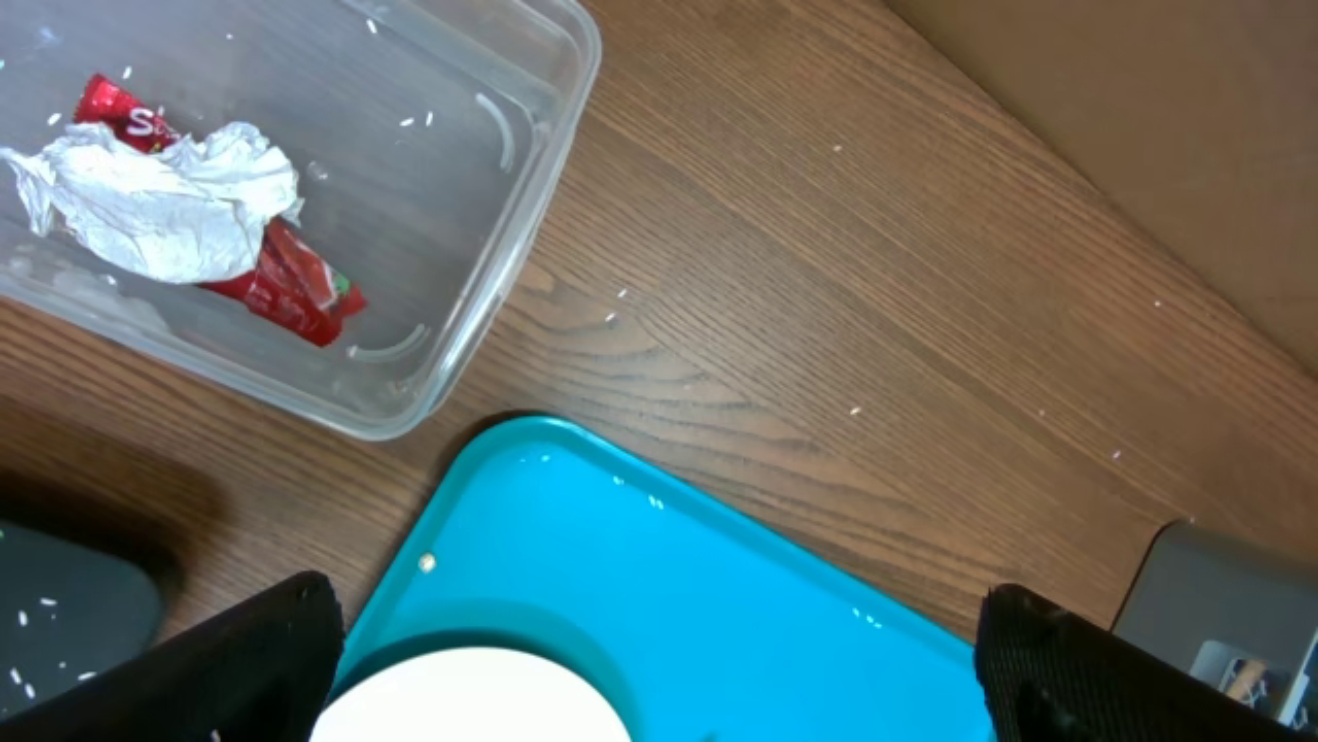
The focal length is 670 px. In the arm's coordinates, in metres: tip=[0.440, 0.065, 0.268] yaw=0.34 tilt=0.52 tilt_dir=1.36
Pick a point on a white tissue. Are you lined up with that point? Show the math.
White tissue: pixel (171, 209)
Spot straight below the gripper: (512, 427)
Error right in the picture ≈ -0.138 m
Error up in the picture ≈ 0.093 m
Picture right, in the arm's axes = (cos(yaw), sin(yaw)) = (cos(0.34), sin(0.34)) = (0.943, 0.333)
Picture up, in the arm's axes = (-sin(yaw), cos(yaw)) = (-0.333, 0.943)
Move = error right × picture right + error up × picture up = -0.138 × (0.943, 0.333) + 0.093 × (-0.333, 0.943) = (-0.161, 0.042) m
Goal = tip + move = (0.440, 0.065) + (-0.161, 0.042) = (0.279, 0.107) m
Distance to move = √((-0.161)² + 0.042²) = 0.166 m
Lined up (within 0.02 m)? 0.166 ≥ 0.02, so no
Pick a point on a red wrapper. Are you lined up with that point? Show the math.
Red wrapper: pixel (295, 291)
Spot straight below the gripper: (512, 427)
Error right in the picture ≈ -0.097 m
Error up in the picture ≈ 0.064 m
Picture right, in the arm's axes = (cos(yaw), sin(yaw)) = (cos(0.34), sin(0.34)) = (0.943, 0.333)
Picture up, in the arm's axes = (-sin(yaw), cos(yaw)) = (-0.333, 0.943)
Move = error right × picture right + error up × picture up = -0.097 × (0.943, 0.333) + 0.064 × (-0.333, 0.943) = (-0.113, 0.028) m
Goal = tip + move = (0.440, 0.065) + (-0.113, 0.028) = (0.327, 0.093) m
Distance to move = √((-0.113)² + 0.028²) = 0.116 m
Lined up (within 0.02 m)? 0.116 ≥ 0.02, so no
